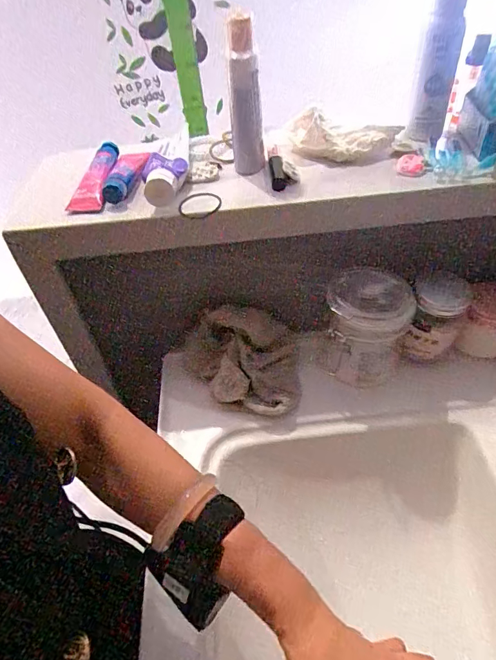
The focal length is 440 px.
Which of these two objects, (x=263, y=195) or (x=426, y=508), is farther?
(x=426, y=508)

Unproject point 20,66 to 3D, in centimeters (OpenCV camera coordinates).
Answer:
(-75.9, -88.0, 145.9)

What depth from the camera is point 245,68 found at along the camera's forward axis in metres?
0.412

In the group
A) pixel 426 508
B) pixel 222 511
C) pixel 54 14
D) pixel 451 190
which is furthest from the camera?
pixel 54 14

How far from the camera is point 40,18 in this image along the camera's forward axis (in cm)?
140.0

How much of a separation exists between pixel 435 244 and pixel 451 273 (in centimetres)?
4.0

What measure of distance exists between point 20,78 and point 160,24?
512 mm

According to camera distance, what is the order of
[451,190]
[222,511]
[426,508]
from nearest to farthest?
[222,511], [451,190], [426,508]

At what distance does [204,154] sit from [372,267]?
0.773ft

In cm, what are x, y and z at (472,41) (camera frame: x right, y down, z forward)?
(23.6, -30.3, 45.9)

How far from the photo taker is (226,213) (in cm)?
43.4

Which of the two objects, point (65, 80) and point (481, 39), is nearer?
point (481, 39)

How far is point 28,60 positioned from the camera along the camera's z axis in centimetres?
145.1

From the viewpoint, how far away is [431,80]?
0.471 meters

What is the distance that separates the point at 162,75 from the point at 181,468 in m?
1.497

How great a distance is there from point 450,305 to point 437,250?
6.3 centimetres

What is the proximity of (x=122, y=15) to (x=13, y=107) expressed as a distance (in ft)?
1.559

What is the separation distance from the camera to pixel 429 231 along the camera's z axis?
45.8cm

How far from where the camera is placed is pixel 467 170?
0.443 meters

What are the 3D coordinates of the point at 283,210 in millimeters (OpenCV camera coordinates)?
(36, -120, 437)

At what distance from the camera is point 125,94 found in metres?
1.509

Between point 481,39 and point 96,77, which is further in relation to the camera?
point 96,77

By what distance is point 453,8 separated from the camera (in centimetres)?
40.3
